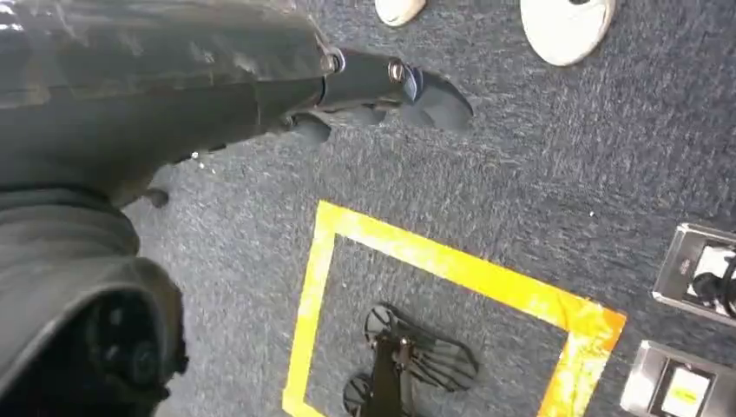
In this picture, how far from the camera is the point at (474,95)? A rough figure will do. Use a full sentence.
Looking through the camera, the point at (474,95) is about 62 cm away.
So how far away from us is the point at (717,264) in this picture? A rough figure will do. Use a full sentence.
The point at (717,264) has a depth from the camera of 48 cm.
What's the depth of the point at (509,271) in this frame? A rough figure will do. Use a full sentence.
The distance from the camera to the point at (509,271) is 63 cm.
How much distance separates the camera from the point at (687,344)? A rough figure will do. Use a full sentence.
The depth of the point at (687,344) is 51 cm.
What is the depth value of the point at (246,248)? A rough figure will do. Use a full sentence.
Along the camera's viewing axis, the point at (246,248) is 99 cm out.
